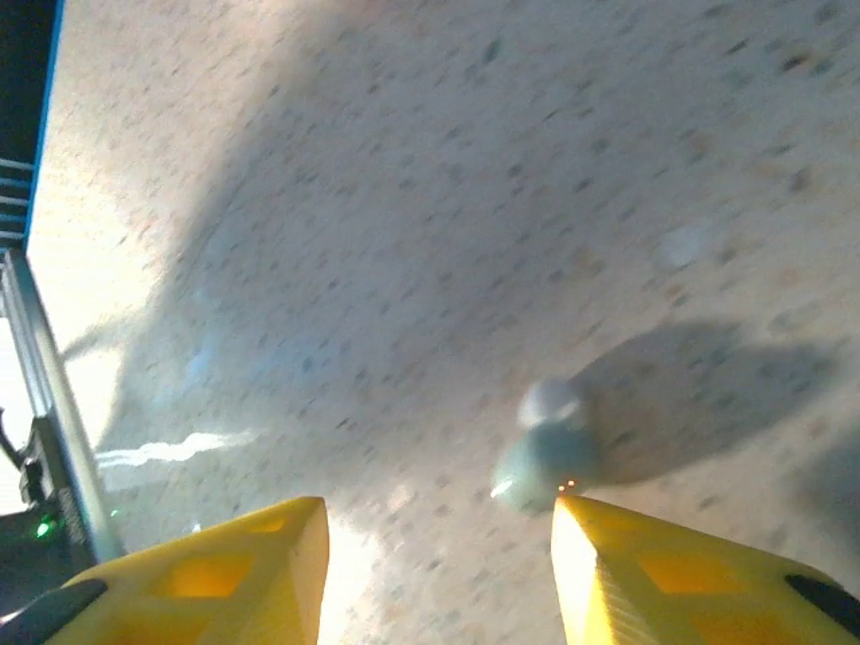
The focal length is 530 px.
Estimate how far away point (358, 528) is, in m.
0.15
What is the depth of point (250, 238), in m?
0.20
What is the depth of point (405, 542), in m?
0.14
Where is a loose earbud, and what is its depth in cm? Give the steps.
Location: (540, 458)
Edges: (520, 436), (596, 466)
Size in the image = √((596 − 520)² + (466 − 436)²) = 82 px
Physical size ≈ 1.8 cm
Distance = focal length × physical size / size in the image = 530 × 1.8 / 82 = 11.6 cm
